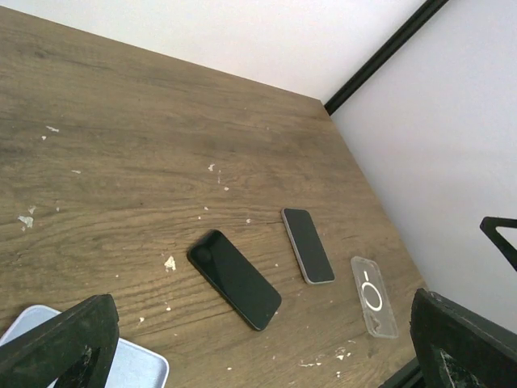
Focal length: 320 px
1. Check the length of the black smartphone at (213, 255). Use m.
0.148
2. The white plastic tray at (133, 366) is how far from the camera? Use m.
0.319
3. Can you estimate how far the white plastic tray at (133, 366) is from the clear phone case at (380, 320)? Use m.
0.442
